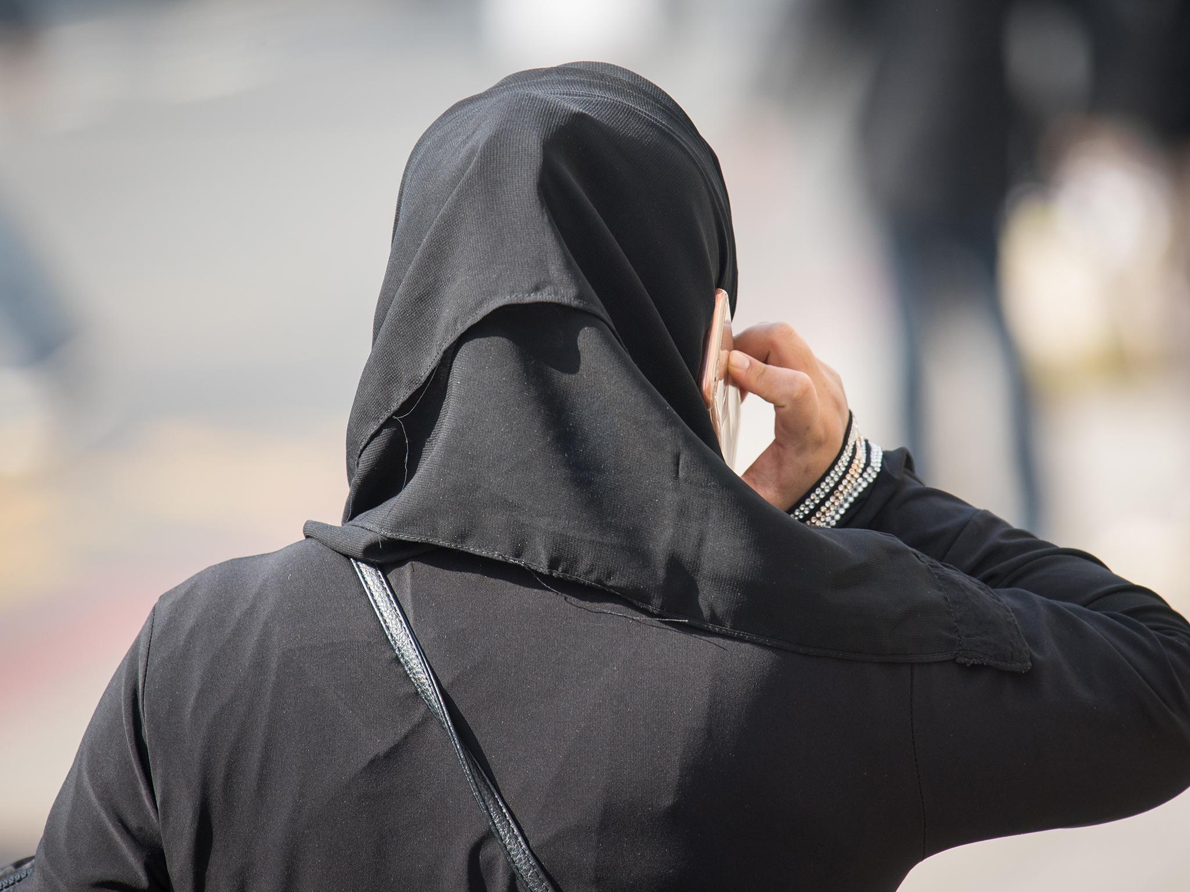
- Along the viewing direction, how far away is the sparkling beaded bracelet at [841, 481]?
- 846 mm.
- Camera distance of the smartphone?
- 784 mm.
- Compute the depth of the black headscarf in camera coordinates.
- 645 mm.
